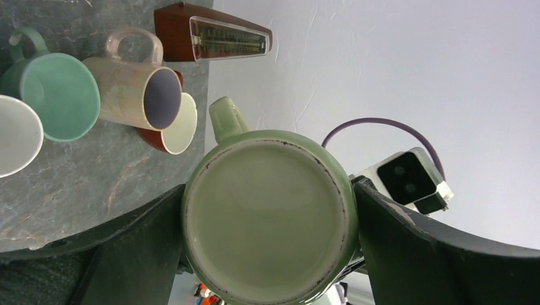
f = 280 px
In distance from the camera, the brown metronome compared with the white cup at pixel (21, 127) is farther.
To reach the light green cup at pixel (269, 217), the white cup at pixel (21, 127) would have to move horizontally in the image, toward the right.
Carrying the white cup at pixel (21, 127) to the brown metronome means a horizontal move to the right in the frame.
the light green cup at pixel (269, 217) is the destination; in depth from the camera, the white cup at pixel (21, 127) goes closer
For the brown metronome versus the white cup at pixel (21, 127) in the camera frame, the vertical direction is up.
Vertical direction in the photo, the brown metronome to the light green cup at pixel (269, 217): down.
